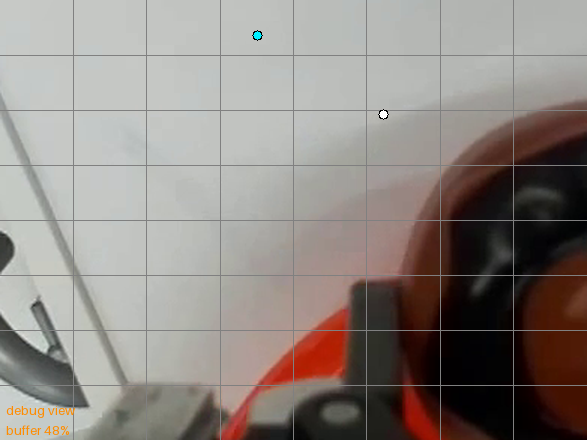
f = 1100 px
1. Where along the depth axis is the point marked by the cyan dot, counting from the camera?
0.222 metres
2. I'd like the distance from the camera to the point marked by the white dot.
0.222 metres
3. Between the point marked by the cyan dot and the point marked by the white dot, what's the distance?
0.030 metres
